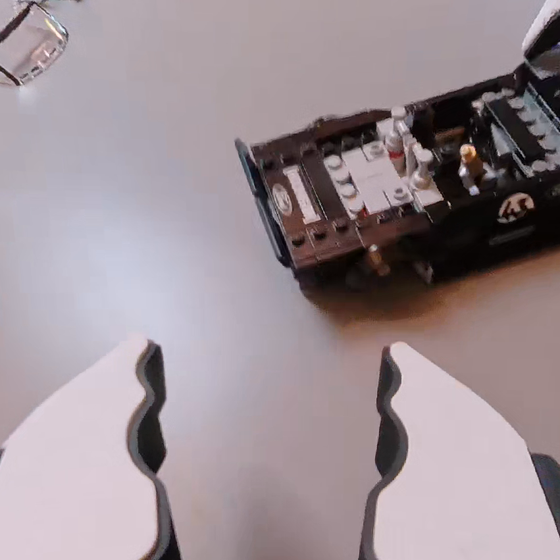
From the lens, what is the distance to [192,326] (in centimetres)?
20.8

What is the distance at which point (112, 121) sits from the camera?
0.952 ft

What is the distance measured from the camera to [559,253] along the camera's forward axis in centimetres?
20.7

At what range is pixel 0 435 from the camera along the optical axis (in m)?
0.19

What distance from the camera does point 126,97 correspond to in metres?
0.30

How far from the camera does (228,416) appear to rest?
18.3cm

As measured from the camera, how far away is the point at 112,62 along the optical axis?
1.050ft

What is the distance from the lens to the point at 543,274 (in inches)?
7.95

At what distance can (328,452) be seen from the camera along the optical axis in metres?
0.17
